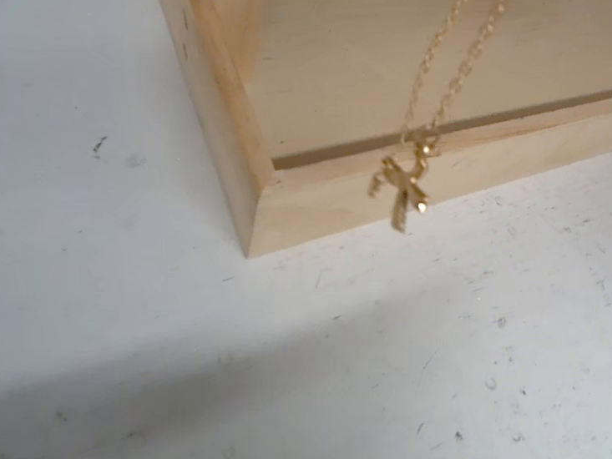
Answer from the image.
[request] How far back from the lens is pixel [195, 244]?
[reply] approximately 0.200 meters
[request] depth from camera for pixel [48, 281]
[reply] approximately 0.190 meters
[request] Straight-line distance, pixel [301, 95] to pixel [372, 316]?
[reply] approximately 0.089 meters
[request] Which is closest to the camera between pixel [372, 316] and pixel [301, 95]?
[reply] pixel [372, 316]
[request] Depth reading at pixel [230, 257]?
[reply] approximately 0.199 meters
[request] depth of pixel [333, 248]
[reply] approximately 0.206 meters
